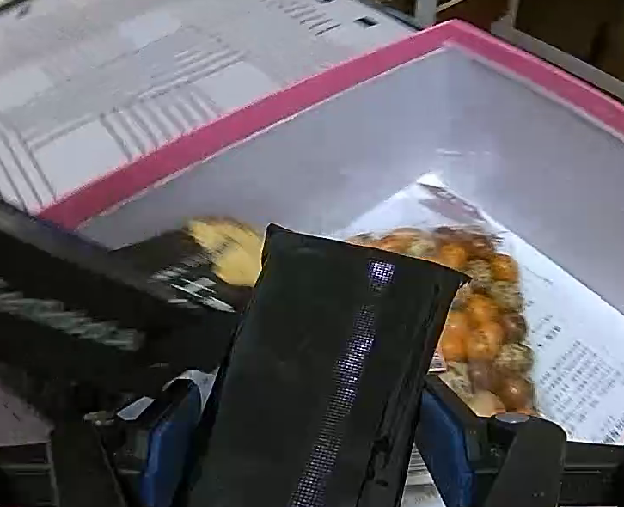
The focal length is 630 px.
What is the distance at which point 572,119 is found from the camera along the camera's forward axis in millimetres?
293

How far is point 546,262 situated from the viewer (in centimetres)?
35.1

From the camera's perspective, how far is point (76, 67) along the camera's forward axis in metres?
0.49

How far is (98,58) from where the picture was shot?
0.49 m

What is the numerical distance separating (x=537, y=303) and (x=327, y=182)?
13.0 cm

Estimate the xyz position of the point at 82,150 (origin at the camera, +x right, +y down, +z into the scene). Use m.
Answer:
(-0.154, -0.069, 0.411)

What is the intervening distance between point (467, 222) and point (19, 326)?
30.3 cm

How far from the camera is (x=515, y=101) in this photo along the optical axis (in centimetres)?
31.7

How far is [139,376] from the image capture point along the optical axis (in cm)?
12.3

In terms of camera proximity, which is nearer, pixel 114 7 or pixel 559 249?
pixel 559 249

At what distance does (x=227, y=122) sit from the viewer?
0.27 meters

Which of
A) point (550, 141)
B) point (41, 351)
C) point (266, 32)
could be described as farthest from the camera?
point (266, 32)

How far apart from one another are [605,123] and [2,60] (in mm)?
492

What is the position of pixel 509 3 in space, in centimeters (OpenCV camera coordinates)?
(40.8, -51.4, 122.3)

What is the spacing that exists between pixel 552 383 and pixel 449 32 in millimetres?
188

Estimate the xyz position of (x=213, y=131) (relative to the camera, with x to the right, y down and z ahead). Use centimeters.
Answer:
(-4.1, -5.1, 26.6)

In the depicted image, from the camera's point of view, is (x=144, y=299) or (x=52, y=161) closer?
(x=144, y=299)

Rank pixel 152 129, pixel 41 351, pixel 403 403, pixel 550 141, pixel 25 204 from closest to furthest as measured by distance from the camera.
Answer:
pixel 41 351 < pixel 403 403 < pixel 550 141 < pixel 25 204 < pixel 152 129

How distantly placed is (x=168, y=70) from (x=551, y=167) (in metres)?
0.30

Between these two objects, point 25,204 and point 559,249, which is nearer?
point 559,249

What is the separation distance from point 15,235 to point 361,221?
29.0 centimetres

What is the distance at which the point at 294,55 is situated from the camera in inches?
19.36

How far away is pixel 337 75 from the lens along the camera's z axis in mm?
295
